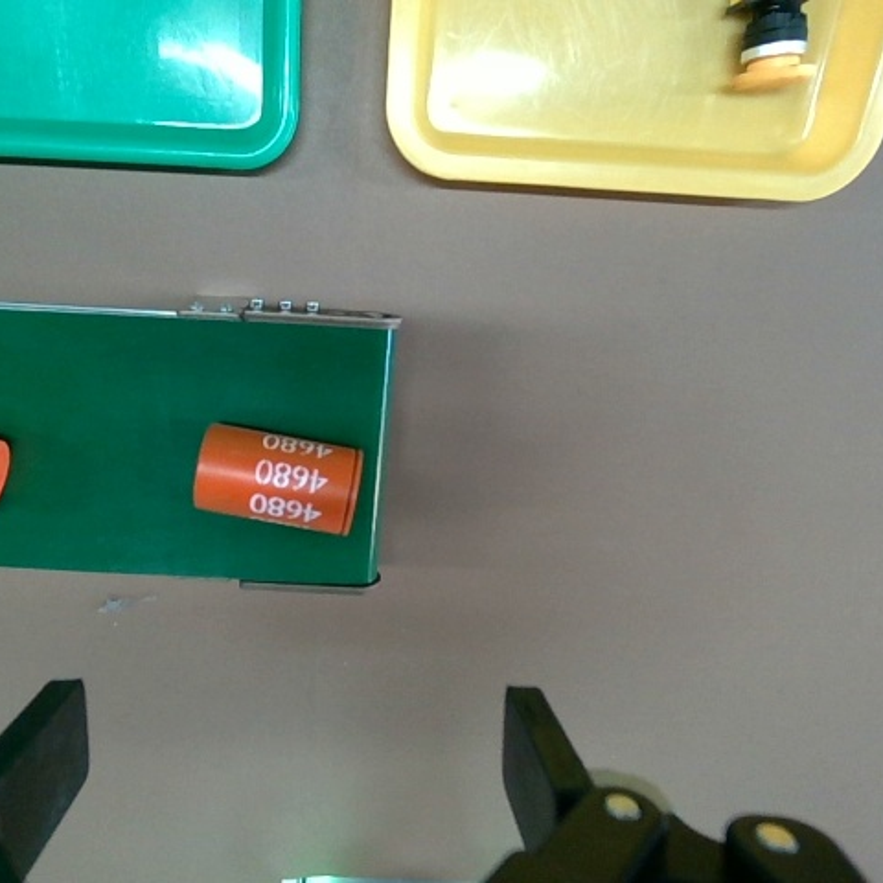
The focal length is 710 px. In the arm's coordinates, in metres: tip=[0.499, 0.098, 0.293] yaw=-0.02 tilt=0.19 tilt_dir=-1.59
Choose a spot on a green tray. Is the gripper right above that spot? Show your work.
Green tray: pixel (105, 400)
Spot straight below the gripper: (324, 426)
Error right in the picture ≈ -0.116 m
Error up in the picture ≈ 0.017 m
Picture right, in the arm's axes = (cos(yaw), sin(yaw)) = (cos(-0.02), sin(-0.02)) = (1.000, -0.020)
Picture up, in the arm's axes = (-sin(yaw), cos(yaw)) = (0.020, 1.000)
Move = error right × picture right + error up × picture up = -0.116 × (1.000, -0.020) + 0.017 × (0.020, 1.000) = (-0.116, 0.019) m
Goal = tip + move = (0.499, 0.098) + (-0.116, 0.019) = (0.383, 0.117) m
Distance to move = √((-0.116)² + 0.019²) = 0.118 m
Lined up (within 0.02 m)? 0.118 ≥ 0.02, so no
